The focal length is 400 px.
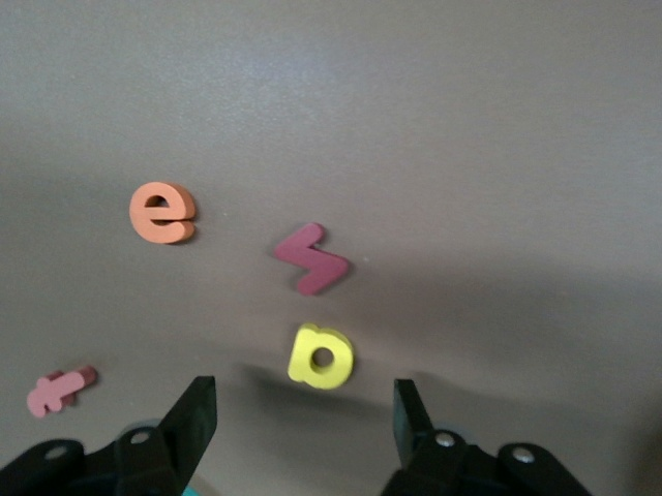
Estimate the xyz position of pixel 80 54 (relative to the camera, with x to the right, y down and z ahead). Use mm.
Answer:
(-108, -84, 170)

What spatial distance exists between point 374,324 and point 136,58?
0.15 meters

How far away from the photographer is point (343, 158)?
162mm

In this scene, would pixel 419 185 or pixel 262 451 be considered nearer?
pixel 419 185

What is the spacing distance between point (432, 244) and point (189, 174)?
0.11 meters

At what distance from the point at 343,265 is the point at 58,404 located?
15.0 cm

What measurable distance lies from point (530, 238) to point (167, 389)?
17.2cm

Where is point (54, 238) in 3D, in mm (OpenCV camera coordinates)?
(-128, -5, 182)

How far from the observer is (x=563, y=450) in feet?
0.55

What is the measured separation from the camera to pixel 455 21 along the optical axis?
150mm

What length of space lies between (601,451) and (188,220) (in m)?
0.20

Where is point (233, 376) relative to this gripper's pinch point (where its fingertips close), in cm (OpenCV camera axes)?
(-3.5, -0.2, 1.7)

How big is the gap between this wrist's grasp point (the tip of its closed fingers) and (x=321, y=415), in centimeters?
2.1

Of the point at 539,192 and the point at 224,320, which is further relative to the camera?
the point at 224,320

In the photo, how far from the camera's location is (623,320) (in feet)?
0.51

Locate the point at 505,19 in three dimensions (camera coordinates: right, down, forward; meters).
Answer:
(0.064, -0.086, 0.148)

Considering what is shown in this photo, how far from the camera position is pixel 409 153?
0.16 m

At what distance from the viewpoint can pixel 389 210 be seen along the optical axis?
0.16 meters

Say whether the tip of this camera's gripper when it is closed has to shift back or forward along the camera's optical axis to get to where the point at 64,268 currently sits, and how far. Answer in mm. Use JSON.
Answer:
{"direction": "forward", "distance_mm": 20}

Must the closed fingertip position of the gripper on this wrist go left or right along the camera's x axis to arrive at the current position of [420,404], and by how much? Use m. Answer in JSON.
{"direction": "right", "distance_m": 0.040}

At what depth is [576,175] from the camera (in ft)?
0.50

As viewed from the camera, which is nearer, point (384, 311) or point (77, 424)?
point (384, 311)

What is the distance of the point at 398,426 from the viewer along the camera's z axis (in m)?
0.14

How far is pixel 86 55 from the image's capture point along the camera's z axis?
0.555ft

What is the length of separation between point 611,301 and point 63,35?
0.25 meters
